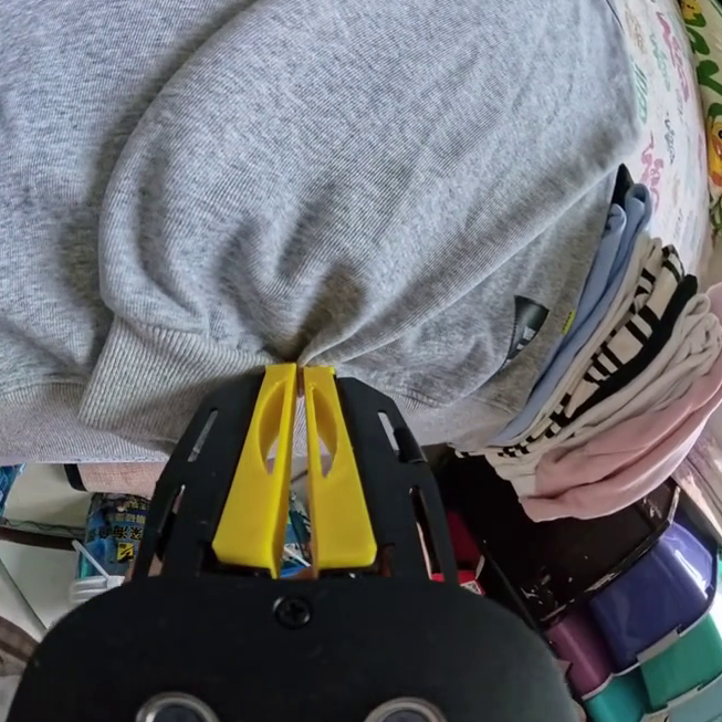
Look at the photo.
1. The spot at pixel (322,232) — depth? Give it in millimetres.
~140 millimetres
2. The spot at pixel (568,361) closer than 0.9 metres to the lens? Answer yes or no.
Yes
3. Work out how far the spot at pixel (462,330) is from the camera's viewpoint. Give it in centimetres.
~24.0 centimetres
